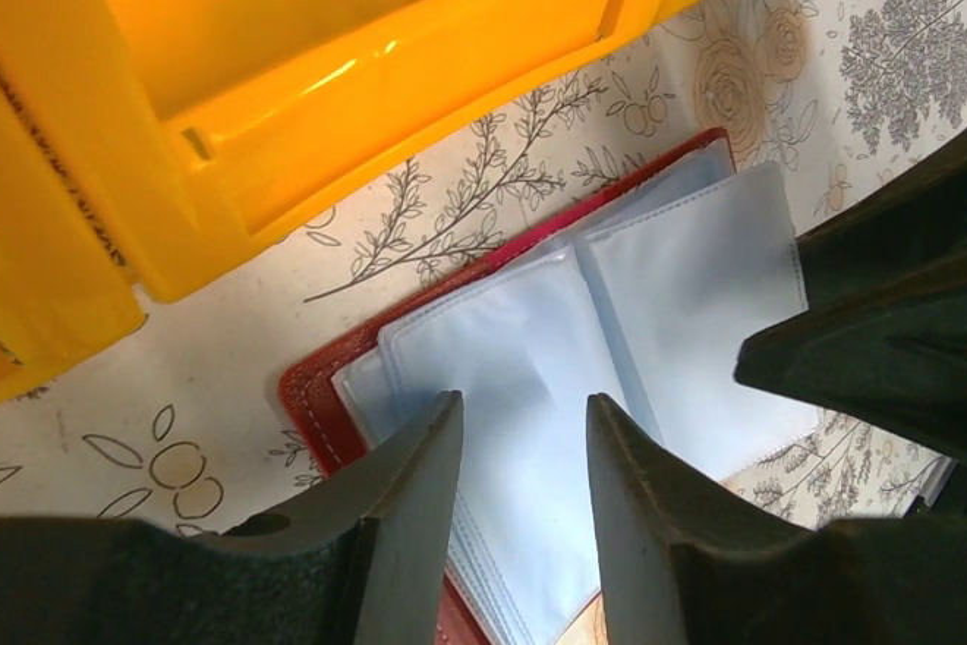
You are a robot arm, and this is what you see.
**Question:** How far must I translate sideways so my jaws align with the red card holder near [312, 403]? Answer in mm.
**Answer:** Around 45 mm left.

